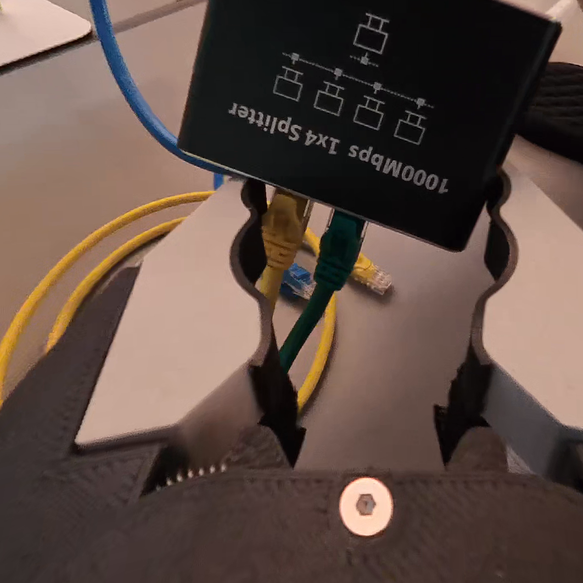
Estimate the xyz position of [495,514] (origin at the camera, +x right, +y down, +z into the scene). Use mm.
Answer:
(23, 24, 52)

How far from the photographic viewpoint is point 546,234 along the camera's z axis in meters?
0.088

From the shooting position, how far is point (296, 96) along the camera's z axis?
10.1 cm

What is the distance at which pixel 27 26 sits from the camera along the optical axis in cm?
45.9

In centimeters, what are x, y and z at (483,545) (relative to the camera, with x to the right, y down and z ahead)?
(2.1, 2.6, 5.1)

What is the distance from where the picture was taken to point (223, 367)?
0.078 m

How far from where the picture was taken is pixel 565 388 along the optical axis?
0.064 meters

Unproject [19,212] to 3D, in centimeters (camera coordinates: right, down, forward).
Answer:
(-16.8, -5.6, 31.7)

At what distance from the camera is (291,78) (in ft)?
0.327

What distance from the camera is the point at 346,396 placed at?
0.228 metres

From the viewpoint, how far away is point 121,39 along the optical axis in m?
0.441

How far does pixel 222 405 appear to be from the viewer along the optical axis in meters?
0.075
